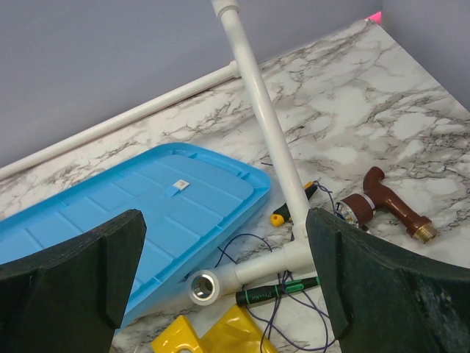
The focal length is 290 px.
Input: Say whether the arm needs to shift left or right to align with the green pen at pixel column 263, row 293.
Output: right
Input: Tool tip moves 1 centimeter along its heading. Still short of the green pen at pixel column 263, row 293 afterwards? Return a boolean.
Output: true
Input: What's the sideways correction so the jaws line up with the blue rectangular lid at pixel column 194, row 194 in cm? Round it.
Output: left: 5 centimeters
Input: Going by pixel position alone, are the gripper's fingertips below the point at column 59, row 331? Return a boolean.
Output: false
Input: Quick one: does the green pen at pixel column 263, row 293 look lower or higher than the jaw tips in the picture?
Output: lower
